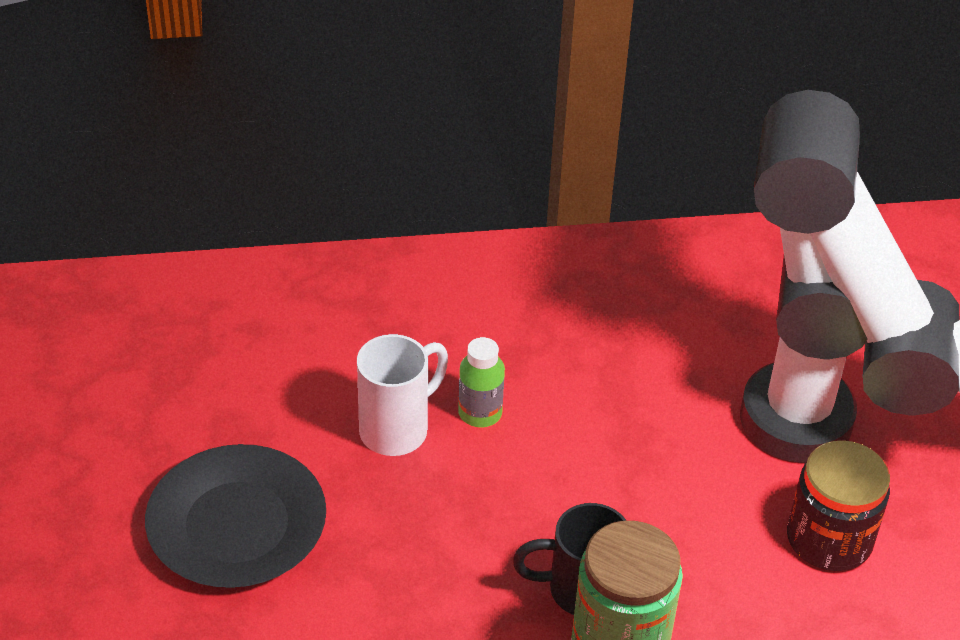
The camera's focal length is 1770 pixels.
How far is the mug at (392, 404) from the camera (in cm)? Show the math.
Physical size: about 12.0 cm
Edge pixels: (382, 454), (407, 337)
Apparent size = sqrt((407 - 382)^2 + (454 - 337)^2) = 120 px
Distance from the camera = focal length * physical size / apparent size = 1770 * 12.0 / 120 = 177.0 cm
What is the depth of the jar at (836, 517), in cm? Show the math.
Physical size: about 12.2 cm
Edge pixels: (824, 568), (855, 442)
Apparent size = sqrt((855 - 824)^2 + (568 - 442)^2) = 130 px
Distance from the camera = focal length * physical size / apparent size = 1770 * 12.2 / 130 = 166.1 cm
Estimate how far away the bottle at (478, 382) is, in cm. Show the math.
Physical size: about 4.3 cm
Edge pixels: (459, 382), (503, 383)
Apparent size = sqrt((503 - 459)^2 + (383 - 382)^2) = 44 px
Distance from the camera = focal length * physical size / apparent size = 1770 * 4.3 / 44 = 173.0 cm
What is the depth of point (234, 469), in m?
1.726
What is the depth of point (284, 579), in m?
1.649
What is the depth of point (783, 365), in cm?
172.0
